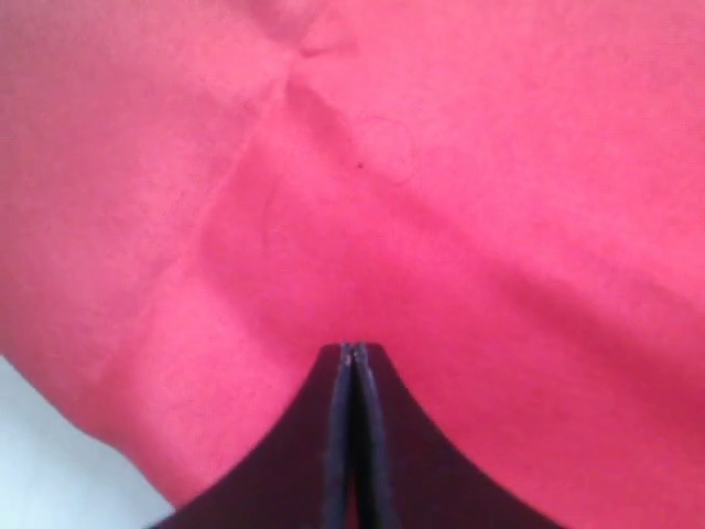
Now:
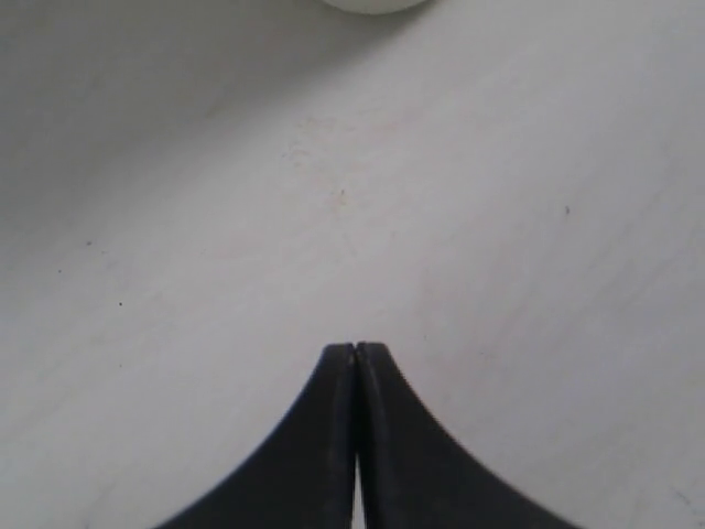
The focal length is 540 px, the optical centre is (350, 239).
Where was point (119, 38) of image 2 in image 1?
out of view
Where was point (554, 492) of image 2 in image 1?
out of view
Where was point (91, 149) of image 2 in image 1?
out of view
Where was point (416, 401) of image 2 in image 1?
on the gripper
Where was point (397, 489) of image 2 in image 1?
on the gripper
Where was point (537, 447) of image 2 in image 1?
out of view
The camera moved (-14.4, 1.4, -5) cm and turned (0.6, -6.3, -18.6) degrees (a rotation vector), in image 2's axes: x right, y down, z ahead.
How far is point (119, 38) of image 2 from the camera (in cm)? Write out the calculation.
In image 1: out of view, so can't triangulate
Depth by eye ≈ 26.4 cm
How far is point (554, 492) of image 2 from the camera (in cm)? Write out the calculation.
In image 1: out of view, so can't triangulate
Depth by eye ≈ 18.6 cm
